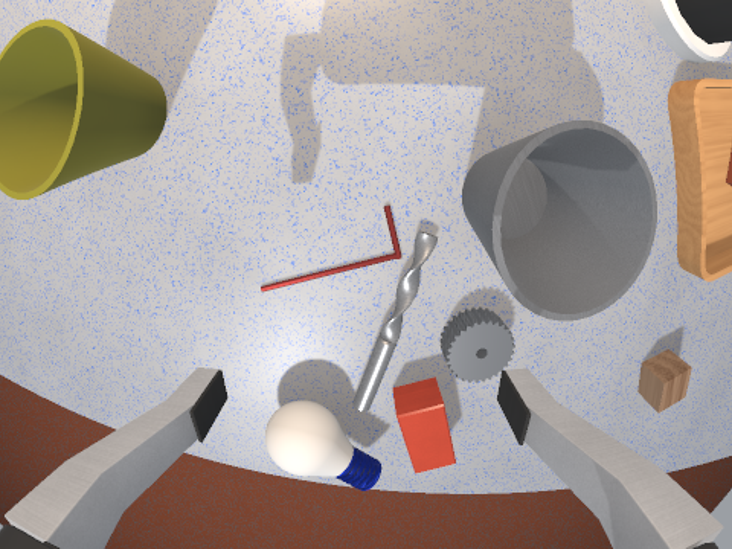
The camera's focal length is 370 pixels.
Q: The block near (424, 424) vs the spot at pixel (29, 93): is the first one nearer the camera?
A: No.
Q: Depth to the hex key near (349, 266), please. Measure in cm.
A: 20.1 cm.
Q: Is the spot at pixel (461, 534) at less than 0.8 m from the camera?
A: No.
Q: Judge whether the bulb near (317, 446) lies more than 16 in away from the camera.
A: No.
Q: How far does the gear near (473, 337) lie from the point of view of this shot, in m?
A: 0.198 m.
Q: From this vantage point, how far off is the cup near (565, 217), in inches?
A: 6.8 in.
